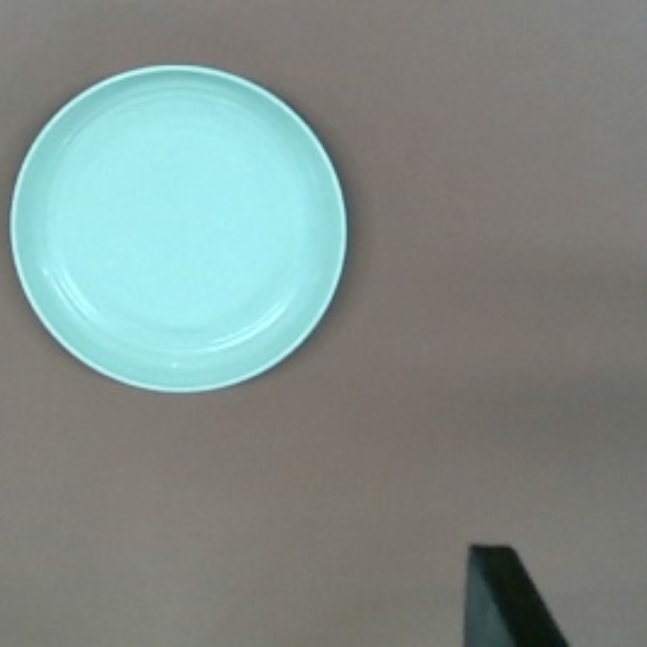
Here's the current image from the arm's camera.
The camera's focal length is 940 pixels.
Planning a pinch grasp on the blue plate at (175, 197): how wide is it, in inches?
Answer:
7.8 in.
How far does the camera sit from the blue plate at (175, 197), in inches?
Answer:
22.5 in.
